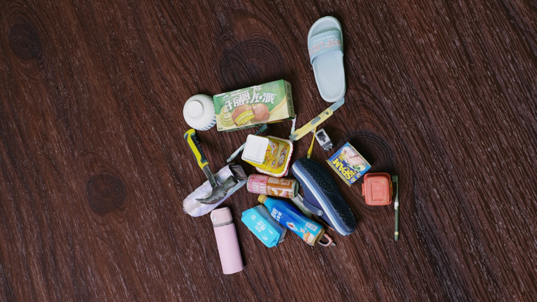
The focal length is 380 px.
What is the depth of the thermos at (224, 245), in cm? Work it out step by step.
Opposite edges: (219, 208), (234, 273)
Actual size across the view ≈ 20.8 cm
Apparent size = √((234 − 219)² + (273 − 208)²) = 67 px
Depth = focal length × actual size / apparent size = 380 × 20.8 / 67 = 118.0 cm
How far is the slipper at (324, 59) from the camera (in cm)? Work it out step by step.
Opposite edges: (323, 16), (328, 102)
Actual size across the view ≈ 24.5 cm
Apparent size = √((328 − 323)² + (102 − 16)²) = 86 px
Depth = focal length × actual size / apparent size = 380 × 24.5 / 86 = 108.3 cm
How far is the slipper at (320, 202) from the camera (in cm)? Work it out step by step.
Opposite edges: (301, 158), (344, 236)
Actual size across the view ≈ 25.4 cm
Apparent size = √((344 − 301)² + (236 − 158)²) = 89 px
Depth = focal length × actual size / apparent size = 380 × 25.4 / 89 = 108.4 cm
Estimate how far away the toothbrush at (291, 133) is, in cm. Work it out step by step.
Opposite edges: (295, 114), (286, 176)
Actual size across the view ≈ 18.9 cm
Apparent size = √((295 − 286)² + (176 − 114)²) = 63 px
Depth = focal length × actual size / apparent size = 380 × 18.9 / 63 = 114.0 cm
